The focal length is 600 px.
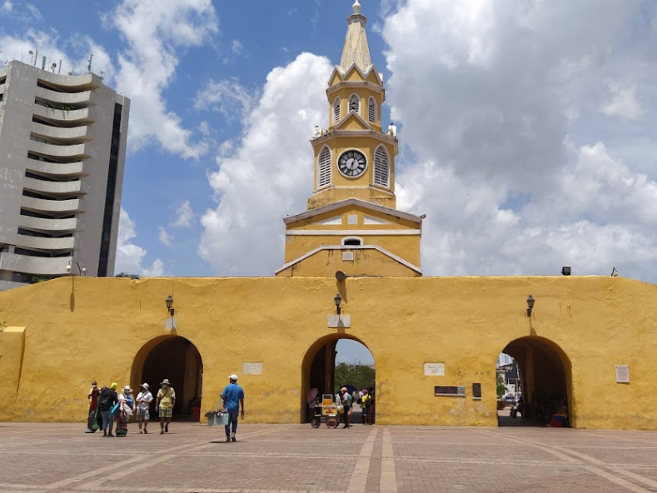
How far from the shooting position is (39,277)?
60486 mm

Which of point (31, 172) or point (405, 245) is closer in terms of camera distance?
point (405, 245)

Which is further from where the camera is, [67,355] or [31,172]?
[31,172]

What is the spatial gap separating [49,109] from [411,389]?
59.4 meters

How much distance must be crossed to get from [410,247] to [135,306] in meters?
13.5

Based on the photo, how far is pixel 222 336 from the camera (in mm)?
18876

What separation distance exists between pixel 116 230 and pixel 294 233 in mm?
43539

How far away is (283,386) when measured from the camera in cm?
1826

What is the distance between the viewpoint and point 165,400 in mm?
14760

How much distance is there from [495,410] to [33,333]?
14.7 m

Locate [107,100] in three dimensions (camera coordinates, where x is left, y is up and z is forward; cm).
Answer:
(2439, 1612, 6741)

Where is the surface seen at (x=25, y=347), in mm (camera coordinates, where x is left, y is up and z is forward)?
(9611, -3214, 19522)

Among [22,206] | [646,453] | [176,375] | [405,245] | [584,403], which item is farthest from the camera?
[22,206]

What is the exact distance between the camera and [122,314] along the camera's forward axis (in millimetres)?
19390

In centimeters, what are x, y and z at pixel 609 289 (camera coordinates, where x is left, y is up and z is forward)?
(-858, -131, 1796)

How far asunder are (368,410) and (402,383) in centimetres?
152

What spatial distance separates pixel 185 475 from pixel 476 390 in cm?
1179

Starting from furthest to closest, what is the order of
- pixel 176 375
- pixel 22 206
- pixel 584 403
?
1. pixel 22 206
2. pixel 176 375
3. pixel 584 403

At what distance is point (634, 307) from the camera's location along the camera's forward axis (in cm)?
1775

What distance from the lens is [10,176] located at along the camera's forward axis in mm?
60321

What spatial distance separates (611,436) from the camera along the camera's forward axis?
14582 millimetres

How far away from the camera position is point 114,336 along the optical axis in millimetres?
19242

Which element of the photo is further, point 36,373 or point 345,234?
point 345,234
